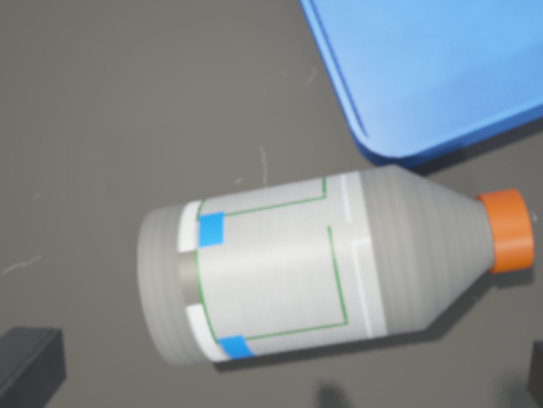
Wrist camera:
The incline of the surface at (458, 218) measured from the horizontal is 39°.
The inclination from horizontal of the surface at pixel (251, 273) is 4°.
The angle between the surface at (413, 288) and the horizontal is 29°.
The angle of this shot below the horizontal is 77°.
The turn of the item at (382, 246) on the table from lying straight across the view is 9°.
